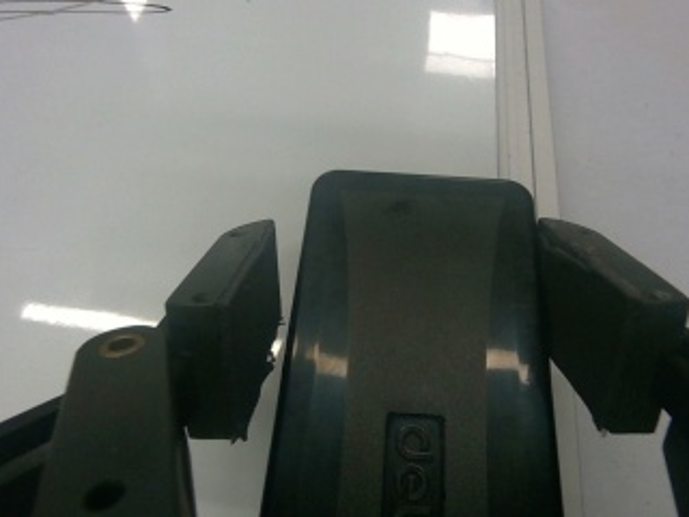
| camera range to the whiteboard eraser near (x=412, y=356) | 0.076 m |
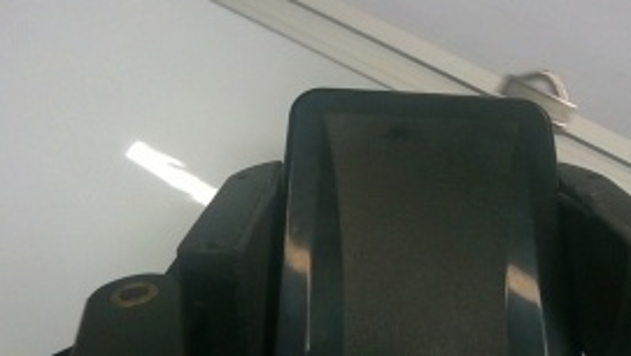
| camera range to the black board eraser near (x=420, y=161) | 0.083 m |
